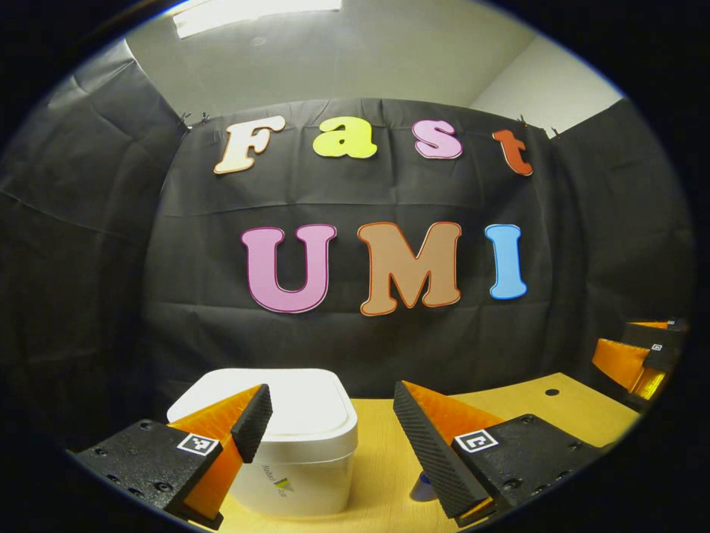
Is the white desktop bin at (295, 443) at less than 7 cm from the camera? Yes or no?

no

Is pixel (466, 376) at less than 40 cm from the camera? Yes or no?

no

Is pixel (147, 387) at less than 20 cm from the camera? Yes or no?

no

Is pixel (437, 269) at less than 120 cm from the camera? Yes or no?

yes

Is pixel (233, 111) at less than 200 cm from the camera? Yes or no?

yes

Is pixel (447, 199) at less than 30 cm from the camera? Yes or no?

no

